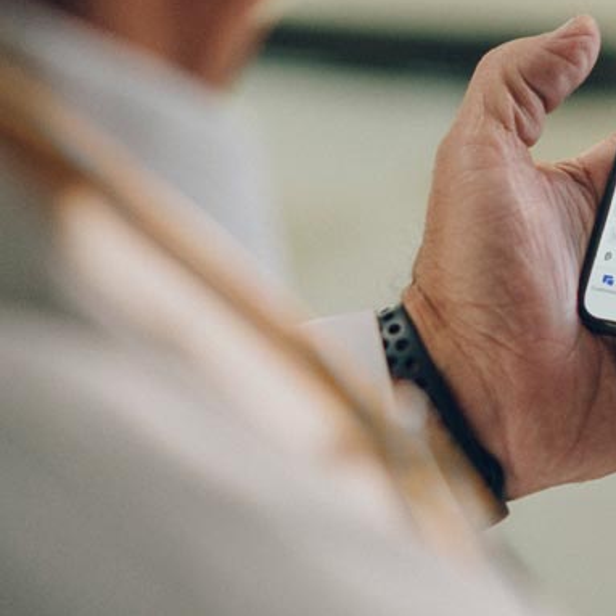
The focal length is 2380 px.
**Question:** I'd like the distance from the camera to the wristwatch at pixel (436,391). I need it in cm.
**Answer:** Around 73.6 cm.

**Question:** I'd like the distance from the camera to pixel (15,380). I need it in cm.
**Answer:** Around 44.2 cm.

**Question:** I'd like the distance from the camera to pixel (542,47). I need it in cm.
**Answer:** Around 76.8 cm.

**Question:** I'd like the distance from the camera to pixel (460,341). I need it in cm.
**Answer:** Around 74.2 cm.

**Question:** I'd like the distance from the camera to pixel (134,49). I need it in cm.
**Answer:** Around 46.8 cm.

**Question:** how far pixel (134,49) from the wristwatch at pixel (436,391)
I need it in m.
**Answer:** That's roughly 0.289 m.

